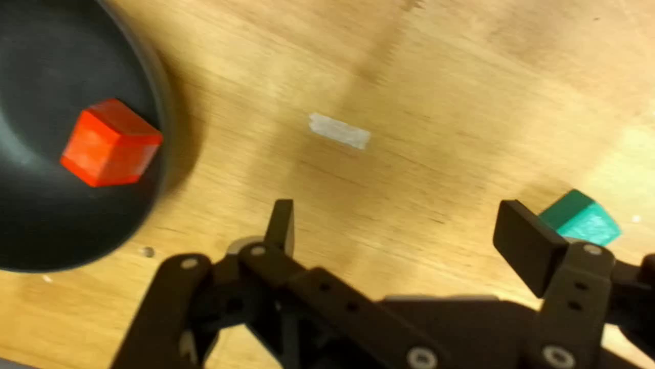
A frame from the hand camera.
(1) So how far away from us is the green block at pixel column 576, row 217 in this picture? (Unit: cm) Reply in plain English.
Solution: The distance between the lens and the green block at pixel column 576, row 217 is 25.1cm.
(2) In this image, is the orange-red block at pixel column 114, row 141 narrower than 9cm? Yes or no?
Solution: yes
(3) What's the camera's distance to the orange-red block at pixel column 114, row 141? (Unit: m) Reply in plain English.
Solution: The z-distance from the camera to the orange-red block at pixel column 114, row 141 is 0.210m.
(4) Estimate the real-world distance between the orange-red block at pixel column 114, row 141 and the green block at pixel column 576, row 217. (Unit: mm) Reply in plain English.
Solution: The direct distance between the orange-red block at pixel column 114, row 141 and the green block at pixel column 576, row 217 works out to 291mm.
